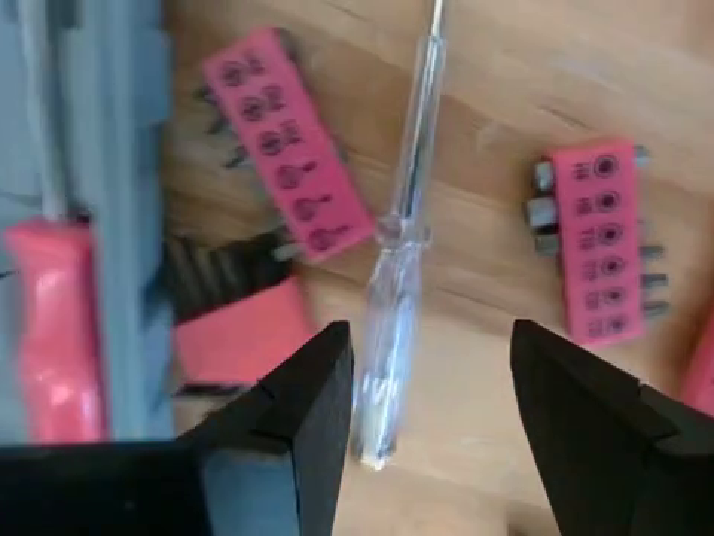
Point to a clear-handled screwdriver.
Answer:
(397, 283)

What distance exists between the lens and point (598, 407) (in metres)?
0.07

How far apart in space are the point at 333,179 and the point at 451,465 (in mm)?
94

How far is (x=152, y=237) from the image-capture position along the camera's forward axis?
4.36 inches

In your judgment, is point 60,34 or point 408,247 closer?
point 60,34

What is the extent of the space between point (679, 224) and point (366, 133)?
0.265ft

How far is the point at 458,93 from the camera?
0.11 metres

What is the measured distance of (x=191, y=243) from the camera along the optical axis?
12.7cm

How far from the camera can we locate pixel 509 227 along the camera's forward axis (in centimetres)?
11.9

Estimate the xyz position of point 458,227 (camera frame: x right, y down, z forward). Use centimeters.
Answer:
(2.6, -1.0, 12.0)

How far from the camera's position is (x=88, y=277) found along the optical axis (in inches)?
4.15

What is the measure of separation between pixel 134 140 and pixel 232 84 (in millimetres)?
26

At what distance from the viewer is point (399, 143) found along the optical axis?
11.4 cm

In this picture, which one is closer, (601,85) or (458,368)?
(601,85)

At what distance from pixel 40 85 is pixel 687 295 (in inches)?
6.17

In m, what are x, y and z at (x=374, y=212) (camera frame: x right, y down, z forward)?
(0.005, -0.014, 0.121)

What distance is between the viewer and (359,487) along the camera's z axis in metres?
0.15
